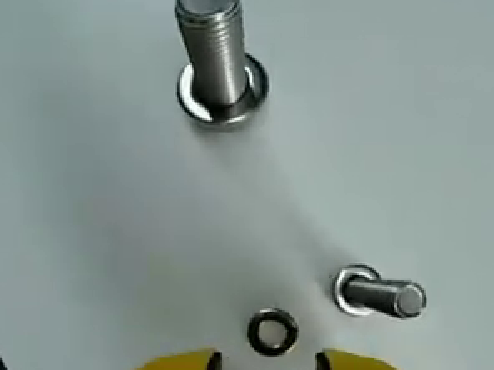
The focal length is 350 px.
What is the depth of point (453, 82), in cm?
15.3
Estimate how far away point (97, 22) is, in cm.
16.5
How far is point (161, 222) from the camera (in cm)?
14.1
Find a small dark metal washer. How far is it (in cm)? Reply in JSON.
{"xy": [269, 315], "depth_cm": 13.3}
